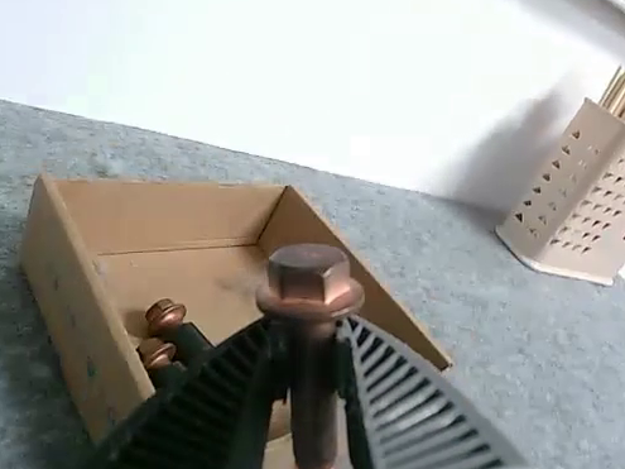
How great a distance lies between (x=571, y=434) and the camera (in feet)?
1.222

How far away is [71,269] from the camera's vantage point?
237mm

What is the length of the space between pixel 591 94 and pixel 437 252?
0.275 m

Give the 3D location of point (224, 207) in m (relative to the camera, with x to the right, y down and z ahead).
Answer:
(-0.053, -0.016, 0.344)

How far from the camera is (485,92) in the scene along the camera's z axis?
1.842 feet

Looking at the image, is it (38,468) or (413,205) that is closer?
(38,468)

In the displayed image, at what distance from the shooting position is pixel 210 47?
434mm

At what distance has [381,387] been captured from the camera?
3.74 inches

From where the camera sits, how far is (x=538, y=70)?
0.567 meters

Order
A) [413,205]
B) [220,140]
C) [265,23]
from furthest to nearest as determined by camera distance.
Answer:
[413,205] > [220,140] > [265,23]

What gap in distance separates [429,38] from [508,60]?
0.097 metres

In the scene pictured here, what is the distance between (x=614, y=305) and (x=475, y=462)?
0.610 meters

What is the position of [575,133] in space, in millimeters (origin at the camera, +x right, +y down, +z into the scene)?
(258, -99, 555)

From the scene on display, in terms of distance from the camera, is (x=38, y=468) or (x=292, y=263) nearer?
(x=292, y=263)

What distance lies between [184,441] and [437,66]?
1.598 feet

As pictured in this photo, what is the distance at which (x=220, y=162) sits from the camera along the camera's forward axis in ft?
1.541

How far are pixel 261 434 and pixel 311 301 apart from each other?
2.6 cm

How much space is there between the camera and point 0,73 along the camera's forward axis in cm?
39.5

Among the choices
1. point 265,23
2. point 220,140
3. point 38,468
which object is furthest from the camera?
point 220,140

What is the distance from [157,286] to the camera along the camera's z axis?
313 millimetres

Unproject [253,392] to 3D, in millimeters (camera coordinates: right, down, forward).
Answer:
(-11, 28, 101)

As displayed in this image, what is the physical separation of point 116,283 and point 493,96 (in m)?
0.422
